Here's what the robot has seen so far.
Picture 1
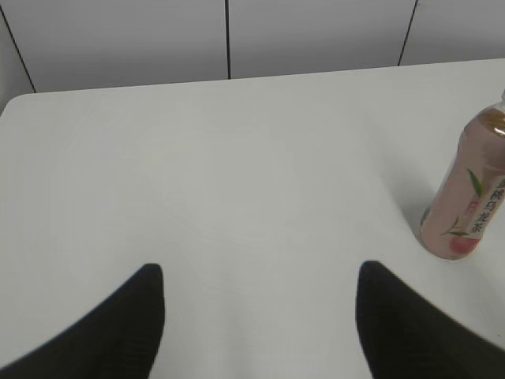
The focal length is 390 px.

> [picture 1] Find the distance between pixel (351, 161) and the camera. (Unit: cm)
Pixel (351, 161) sits about 44.5cm away.
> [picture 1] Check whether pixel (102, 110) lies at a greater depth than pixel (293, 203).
Yes.
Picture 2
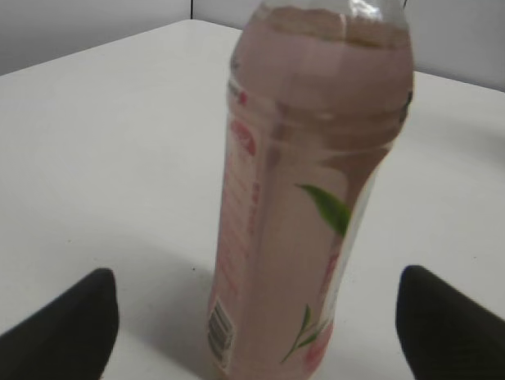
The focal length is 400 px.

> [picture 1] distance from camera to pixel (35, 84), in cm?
It's about 60.8cm away.
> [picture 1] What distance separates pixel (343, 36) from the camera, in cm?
Around 62.7cm.
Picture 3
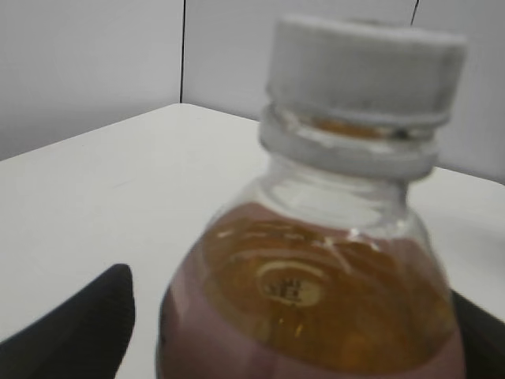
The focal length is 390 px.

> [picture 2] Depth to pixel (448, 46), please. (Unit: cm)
Roughly 58.0cm.
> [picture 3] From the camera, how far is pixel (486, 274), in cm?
Close to 35.6cm.
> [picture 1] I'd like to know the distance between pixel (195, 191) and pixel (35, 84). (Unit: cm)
37.7cm or so.
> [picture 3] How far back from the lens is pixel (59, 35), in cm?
Around 49.6cm.
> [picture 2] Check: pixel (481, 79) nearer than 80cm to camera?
Yes.
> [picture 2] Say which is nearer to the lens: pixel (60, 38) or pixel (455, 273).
The nearer one is pixel (455, 273).
